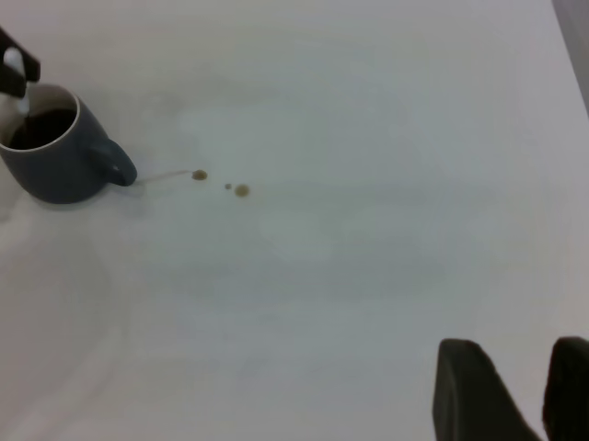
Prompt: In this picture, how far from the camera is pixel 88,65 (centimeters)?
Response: 65.9 cm

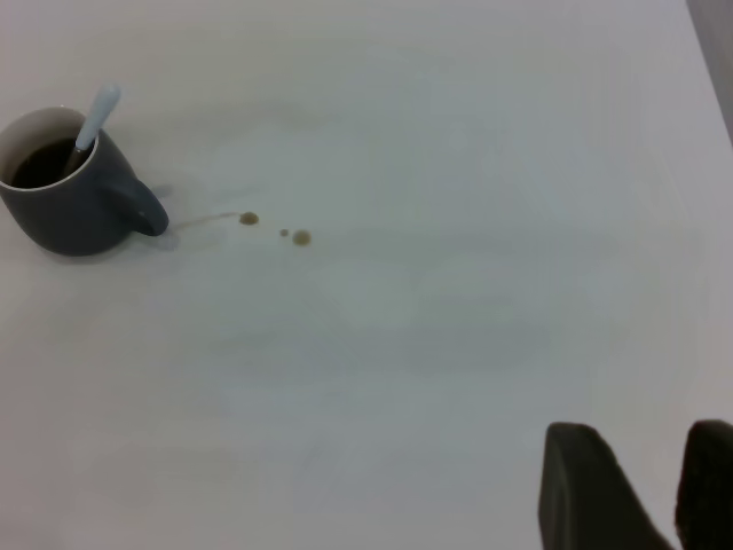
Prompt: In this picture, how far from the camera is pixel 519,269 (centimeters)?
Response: 54.9 cm

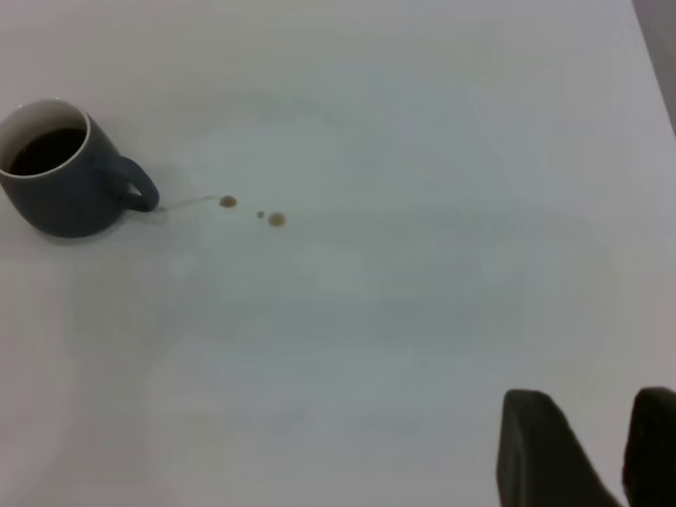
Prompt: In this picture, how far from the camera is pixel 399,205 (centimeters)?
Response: 57.3 cm

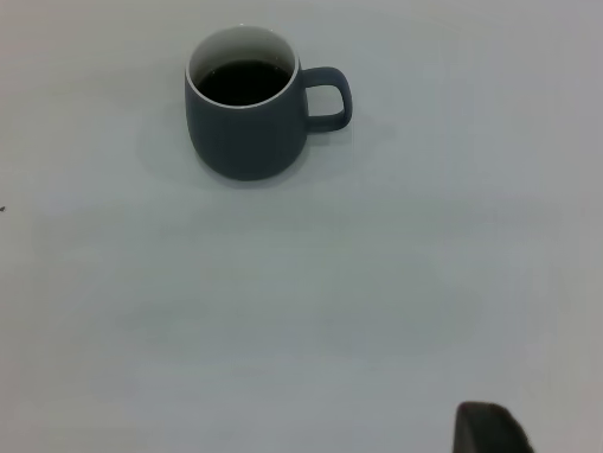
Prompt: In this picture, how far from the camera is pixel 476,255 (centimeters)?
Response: 54.8 cm

